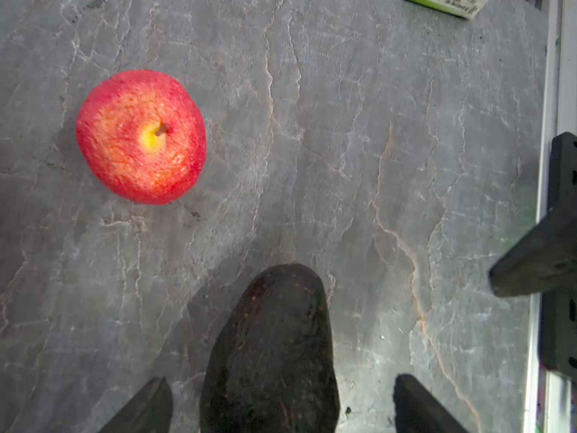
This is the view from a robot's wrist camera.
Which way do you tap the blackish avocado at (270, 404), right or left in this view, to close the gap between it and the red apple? left
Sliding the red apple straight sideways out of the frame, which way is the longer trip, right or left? right
